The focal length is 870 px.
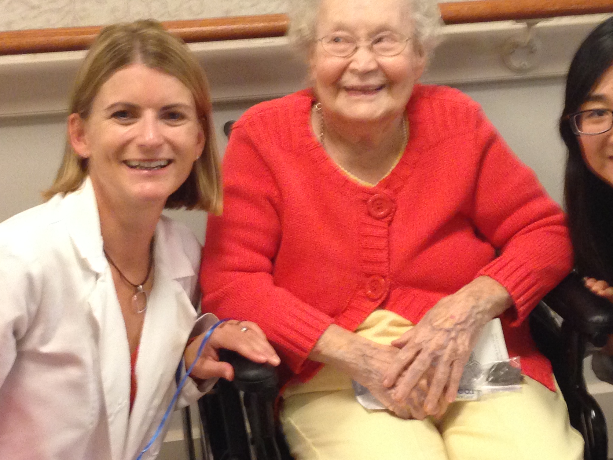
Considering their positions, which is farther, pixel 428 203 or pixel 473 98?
pixel 473 98

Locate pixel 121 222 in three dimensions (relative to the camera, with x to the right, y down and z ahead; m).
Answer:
(-0.29, -0.01, 1.38)

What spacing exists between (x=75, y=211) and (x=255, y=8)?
2.27 ft

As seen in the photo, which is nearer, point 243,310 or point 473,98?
point 243,310

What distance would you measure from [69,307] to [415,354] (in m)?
0.54

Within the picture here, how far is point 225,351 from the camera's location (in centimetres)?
135

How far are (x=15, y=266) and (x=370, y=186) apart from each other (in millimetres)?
627

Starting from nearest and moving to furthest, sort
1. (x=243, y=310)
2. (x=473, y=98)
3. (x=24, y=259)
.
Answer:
(x=24, y=259)
(x=243, y=310)
(x=473, y=98)

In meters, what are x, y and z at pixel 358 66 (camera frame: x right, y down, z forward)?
(0.09, -0.28, 1.47)

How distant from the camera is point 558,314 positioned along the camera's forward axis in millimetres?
1560

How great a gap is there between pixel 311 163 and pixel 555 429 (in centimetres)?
62

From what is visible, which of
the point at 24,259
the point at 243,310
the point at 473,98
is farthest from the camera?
the point at 473,98

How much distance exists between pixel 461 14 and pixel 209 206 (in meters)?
0.70

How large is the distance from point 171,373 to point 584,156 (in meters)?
0.78

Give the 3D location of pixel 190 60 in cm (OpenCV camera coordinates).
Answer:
(-18, -26, 136)

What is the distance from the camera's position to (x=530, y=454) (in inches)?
52.6

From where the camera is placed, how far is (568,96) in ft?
4.73

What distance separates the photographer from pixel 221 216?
154cm

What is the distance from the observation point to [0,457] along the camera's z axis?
1.27 m

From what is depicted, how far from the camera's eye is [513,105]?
1.94m

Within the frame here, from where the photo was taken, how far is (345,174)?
1.56 metres

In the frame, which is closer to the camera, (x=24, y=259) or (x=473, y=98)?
(x=24, y=259)

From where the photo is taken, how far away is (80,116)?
135cm
